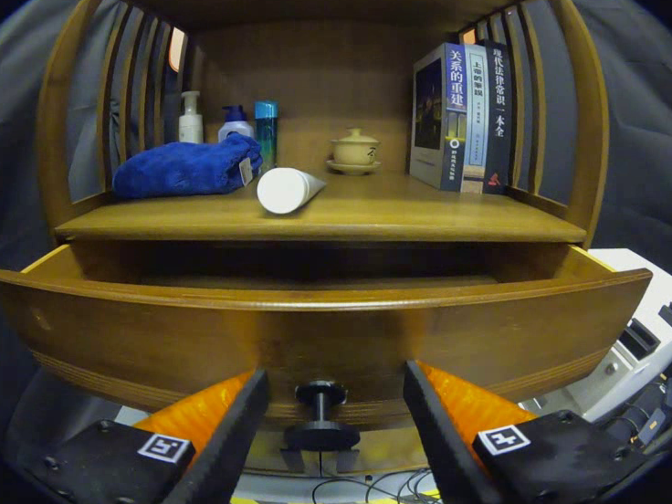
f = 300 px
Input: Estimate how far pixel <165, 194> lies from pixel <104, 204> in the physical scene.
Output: Around 10 centimeters
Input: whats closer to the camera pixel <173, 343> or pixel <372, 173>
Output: Pixel <173, 343>
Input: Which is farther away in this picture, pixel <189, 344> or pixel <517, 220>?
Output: Pixel <517, 220>
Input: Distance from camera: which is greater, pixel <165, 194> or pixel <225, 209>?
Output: Pixel <165, 194>
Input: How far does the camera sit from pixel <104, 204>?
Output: Around 31 centimeters
